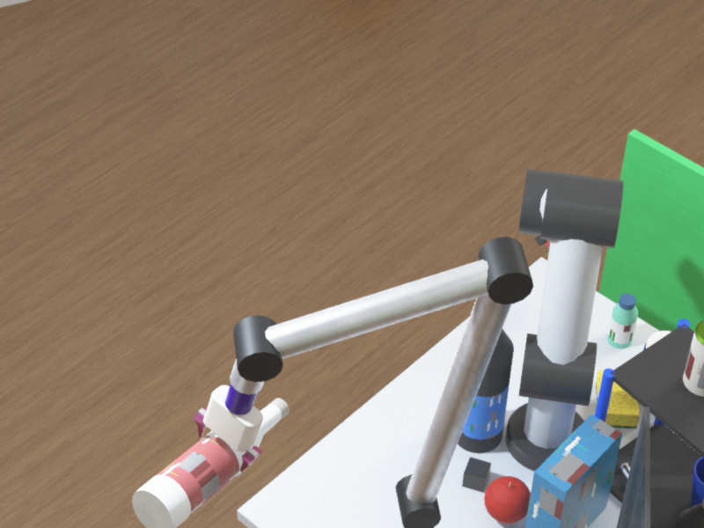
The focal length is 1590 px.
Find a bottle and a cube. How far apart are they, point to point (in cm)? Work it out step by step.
Bottle: pixel (196, 476), depth ≈ 227.7 cm
Cube: pixel (476, 474), depth ≈ 271.1 cm
Difference across the image ≈ 43.9 cm
Depth difference = 271.1 − 227.7 = 43.4 cm
Straight-line distance = √(difference across the image² + depth difference²) = √(43.9² + 43.4²) = 61.7 cm
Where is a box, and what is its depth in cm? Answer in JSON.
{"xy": [575, 478], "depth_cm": 250.3}
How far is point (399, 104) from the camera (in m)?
4.400
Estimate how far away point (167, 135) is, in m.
4.295
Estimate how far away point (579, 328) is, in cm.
259.2
